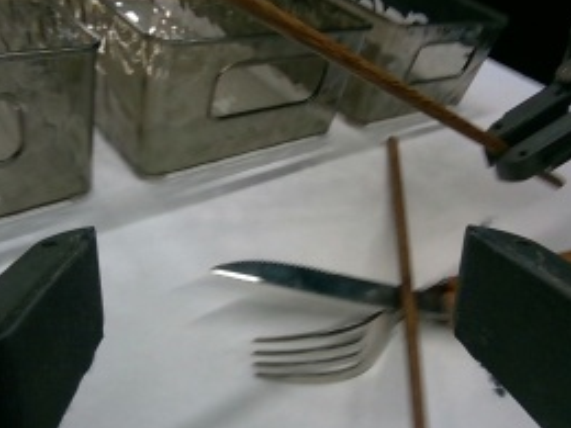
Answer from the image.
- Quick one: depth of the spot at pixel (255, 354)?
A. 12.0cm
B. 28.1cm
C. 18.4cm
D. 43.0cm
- C
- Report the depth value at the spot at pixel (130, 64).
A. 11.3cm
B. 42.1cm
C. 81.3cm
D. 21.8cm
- D
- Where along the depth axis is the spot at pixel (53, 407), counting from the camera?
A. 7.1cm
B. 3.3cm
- A
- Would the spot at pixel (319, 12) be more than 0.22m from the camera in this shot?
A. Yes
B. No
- A
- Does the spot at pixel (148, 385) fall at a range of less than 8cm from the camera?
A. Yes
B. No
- B
